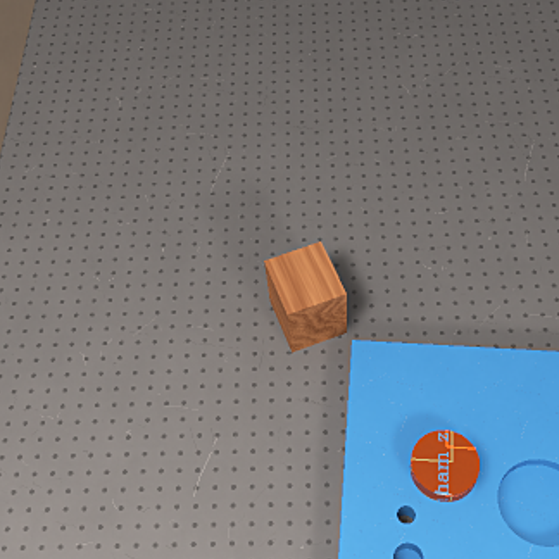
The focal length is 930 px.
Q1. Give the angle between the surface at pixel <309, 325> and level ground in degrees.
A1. 90

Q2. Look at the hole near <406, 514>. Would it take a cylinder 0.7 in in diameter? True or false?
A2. false

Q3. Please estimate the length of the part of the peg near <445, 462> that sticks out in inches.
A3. 0.5

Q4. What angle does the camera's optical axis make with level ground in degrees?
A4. 57

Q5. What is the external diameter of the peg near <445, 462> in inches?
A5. 1.6

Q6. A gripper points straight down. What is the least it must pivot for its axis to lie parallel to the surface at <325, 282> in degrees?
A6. 90

